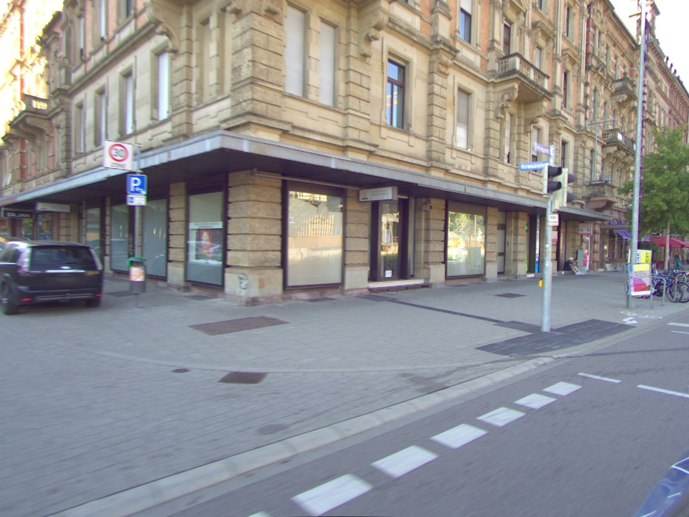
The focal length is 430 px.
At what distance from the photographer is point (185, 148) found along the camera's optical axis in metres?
8.60

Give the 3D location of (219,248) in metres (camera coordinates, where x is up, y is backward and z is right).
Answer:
(0.26, -11.22, -3.28)

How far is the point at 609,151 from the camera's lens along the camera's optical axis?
2869 centimetres

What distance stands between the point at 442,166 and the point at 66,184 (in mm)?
12979

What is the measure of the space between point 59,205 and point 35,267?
12869 millimetres

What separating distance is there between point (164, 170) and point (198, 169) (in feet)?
3.20

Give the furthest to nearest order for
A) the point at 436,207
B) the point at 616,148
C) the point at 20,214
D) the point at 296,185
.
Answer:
the point at 616,148 → the point at 20,214 → the point at 436,207 → the point at 296,185

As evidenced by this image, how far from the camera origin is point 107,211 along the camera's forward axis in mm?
16866

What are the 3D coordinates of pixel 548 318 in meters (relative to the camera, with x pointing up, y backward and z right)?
(-1.14, -8.44, 4.02)

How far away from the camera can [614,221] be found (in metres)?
28.1

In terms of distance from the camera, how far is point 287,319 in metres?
8.35

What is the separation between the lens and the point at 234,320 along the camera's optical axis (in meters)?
8.11

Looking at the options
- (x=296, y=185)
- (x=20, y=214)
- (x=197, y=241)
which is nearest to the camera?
(x=296, y=185)

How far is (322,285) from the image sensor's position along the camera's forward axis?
39.2ft

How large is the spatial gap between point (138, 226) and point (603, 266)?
95.6 ft

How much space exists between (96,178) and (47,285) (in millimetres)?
4764

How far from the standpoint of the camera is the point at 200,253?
1187cm

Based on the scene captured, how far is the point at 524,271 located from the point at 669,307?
8411 millimetres

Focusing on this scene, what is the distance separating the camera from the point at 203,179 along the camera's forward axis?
11430mm

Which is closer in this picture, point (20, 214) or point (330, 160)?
point (330, 160)

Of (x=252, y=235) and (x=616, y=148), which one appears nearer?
(x=252, y=235)

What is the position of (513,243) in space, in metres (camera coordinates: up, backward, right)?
(0.67, -20.20, 7.94)

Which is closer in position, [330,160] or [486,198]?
[330,160]
